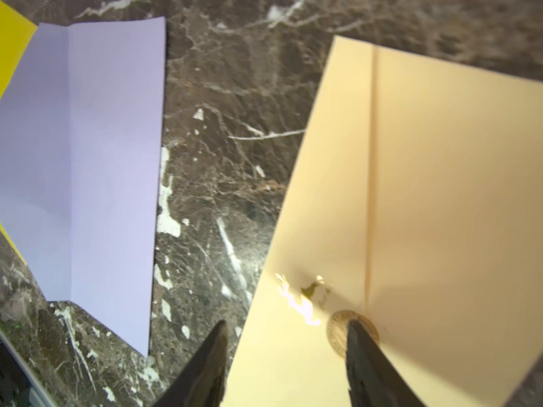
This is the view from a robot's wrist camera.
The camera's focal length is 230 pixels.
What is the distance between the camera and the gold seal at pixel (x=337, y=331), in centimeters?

That's 10.8 centimeters.

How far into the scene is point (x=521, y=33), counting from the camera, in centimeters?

It's 7.1 centimeters away.

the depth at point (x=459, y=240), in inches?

Around 3.3 inches.

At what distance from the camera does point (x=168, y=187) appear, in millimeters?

154 millimeters.

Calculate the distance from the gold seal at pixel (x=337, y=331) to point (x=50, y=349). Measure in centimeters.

Estimated: 33.0 centimeters.

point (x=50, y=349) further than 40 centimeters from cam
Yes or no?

No.

